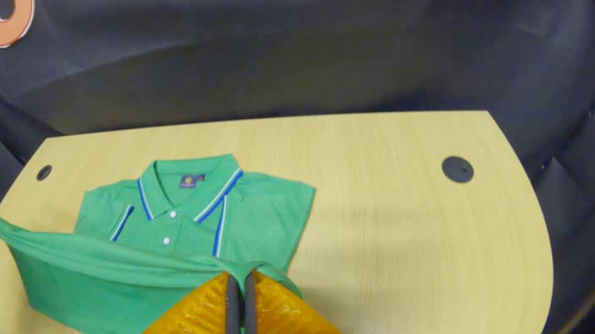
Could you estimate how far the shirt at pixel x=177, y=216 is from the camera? Roughly 0.344 m
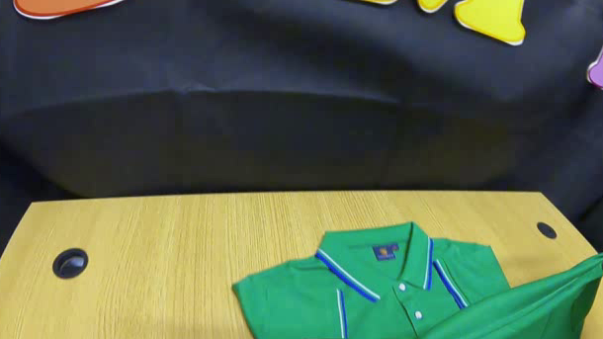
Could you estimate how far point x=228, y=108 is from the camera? Roughly 0.395 m
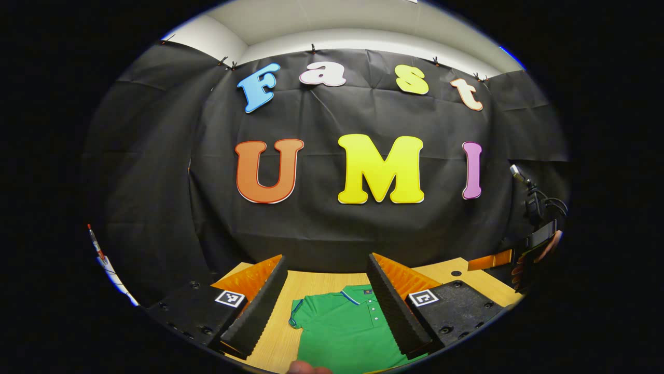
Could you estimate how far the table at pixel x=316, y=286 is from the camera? Roughly 0.498 m
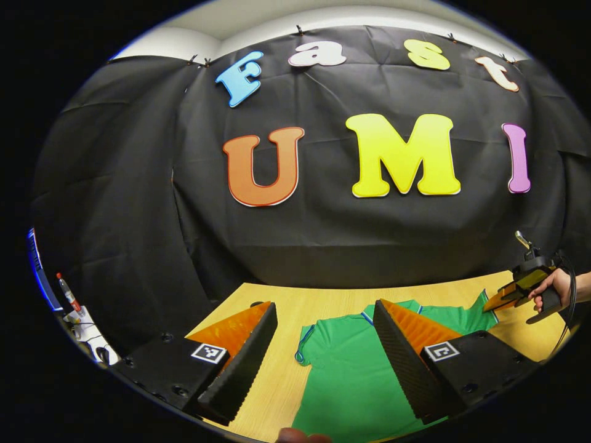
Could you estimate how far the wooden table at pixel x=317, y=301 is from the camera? Roughly 0.546 m
